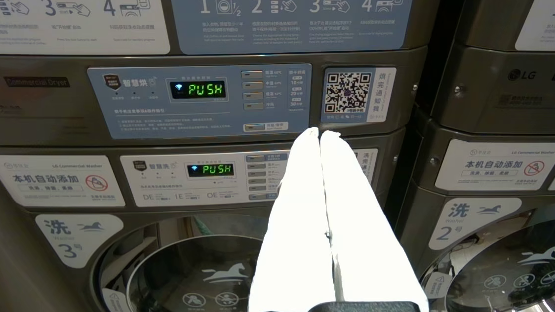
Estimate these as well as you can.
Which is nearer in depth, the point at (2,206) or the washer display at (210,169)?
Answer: The washer display at (210,169)
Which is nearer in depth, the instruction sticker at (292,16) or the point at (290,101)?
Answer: The instruction sticker at (292,16)
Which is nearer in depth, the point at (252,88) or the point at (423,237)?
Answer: The point at (252,88)
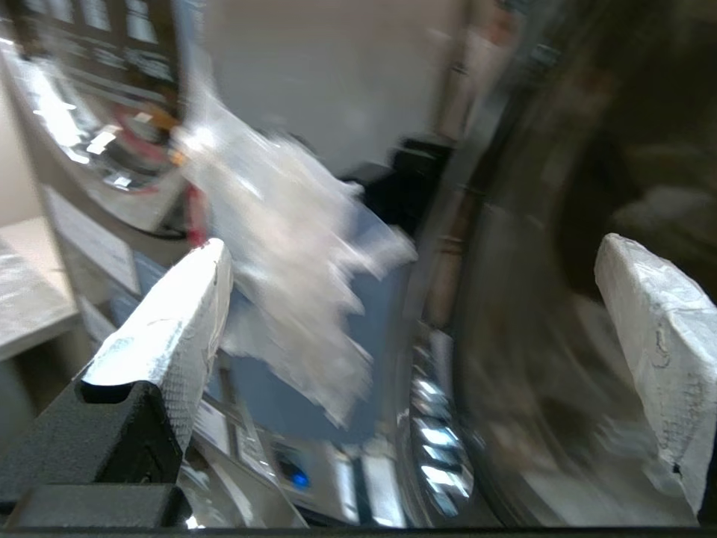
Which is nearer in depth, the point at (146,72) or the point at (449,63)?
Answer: The point at (449,63)
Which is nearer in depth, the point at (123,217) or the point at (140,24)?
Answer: The point at (140,24)
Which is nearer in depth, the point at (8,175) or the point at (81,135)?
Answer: The point at (81,135)
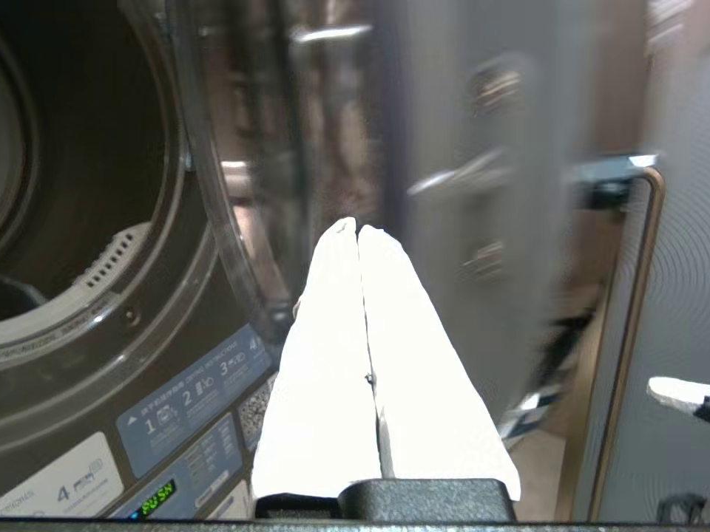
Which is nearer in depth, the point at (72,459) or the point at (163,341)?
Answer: The point at (72,459)
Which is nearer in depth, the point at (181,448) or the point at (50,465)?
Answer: The point at (50,465)
